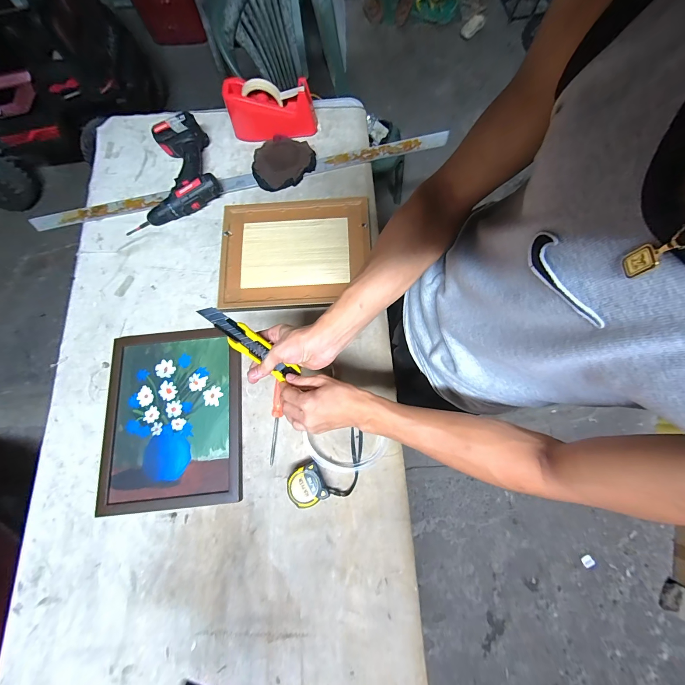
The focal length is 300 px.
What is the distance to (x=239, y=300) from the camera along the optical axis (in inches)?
25.76

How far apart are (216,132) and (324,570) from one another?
3.370 feet

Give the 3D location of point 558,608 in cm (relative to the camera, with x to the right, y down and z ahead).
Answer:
(82.6, 101.7, 114.7)

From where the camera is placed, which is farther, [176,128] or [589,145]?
[176,128]

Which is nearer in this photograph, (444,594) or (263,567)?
(263,567)

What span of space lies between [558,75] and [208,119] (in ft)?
2.882

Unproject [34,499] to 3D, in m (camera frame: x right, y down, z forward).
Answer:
(-0.581, 0.296, 0.565)

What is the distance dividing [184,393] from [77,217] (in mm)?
535

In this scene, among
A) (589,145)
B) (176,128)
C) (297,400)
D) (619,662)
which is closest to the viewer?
(589,145)

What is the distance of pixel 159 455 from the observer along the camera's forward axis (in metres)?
0.573

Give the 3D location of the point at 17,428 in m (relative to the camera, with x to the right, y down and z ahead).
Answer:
(-1.422, 0.378, 1.314)

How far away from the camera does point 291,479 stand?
534mm

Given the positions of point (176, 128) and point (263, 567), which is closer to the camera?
point (263, 567)

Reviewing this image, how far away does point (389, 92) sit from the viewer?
1810 mm

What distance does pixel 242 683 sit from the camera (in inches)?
19.49

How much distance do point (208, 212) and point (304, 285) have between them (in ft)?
1.046

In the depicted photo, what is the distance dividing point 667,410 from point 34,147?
2.356 m

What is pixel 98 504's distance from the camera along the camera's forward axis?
1.793 ft

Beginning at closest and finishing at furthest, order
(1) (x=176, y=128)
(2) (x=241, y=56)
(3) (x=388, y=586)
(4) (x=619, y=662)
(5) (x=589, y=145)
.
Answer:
1. (5) (x=589, y=145)
2. (3) (x=388, y=586)
3. (1) (x=176, y=128)
4. (2) (x=241, y=56)
5. (4) (x=619, y=662)

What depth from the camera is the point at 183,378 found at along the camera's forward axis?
0.609 metres

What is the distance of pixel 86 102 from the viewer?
4.235 feet

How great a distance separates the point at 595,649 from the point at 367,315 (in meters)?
1.679

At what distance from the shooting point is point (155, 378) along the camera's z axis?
61.0 centimetres
